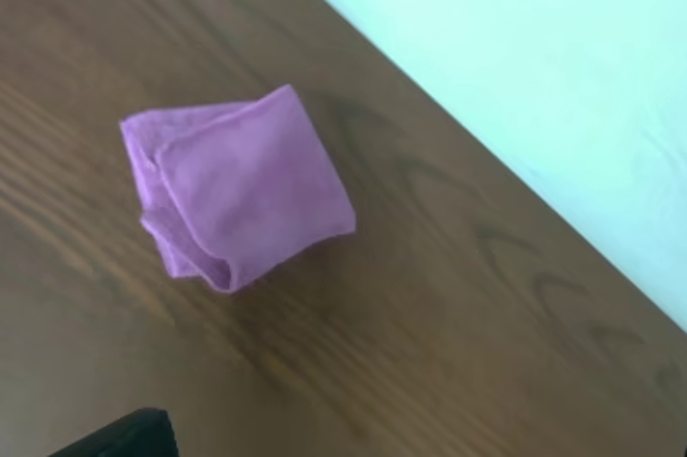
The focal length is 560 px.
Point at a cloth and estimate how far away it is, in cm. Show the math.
Location: (244, 199)
Opposite edges: (142, 224), (315, 137)
Size in the image = √((315 − 142)² + (224 − 137)²) = 194 px
Real size ≈ 14.9 cm
Distance from the camera = focal length × real size ÷ size in the image = 560 × 14.9 ÷ 194 = 43.0 cm
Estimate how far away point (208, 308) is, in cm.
41.5
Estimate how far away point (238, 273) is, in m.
0.380
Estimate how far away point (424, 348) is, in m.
0.519
